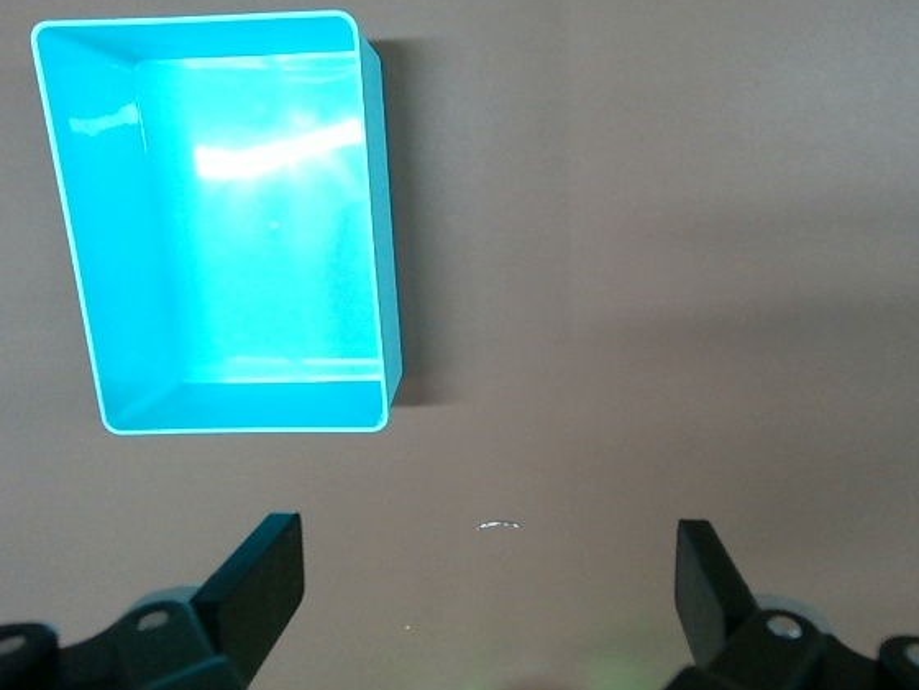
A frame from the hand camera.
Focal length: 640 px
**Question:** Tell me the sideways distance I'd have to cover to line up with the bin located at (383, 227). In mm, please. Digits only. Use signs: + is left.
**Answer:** 115

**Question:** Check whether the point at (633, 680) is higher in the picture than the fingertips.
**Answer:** no

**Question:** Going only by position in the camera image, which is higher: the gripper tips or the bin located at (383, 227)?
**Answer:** the bin located at (383, 227)

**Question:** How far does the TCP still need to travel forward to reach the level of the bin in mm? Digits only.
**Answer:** 385

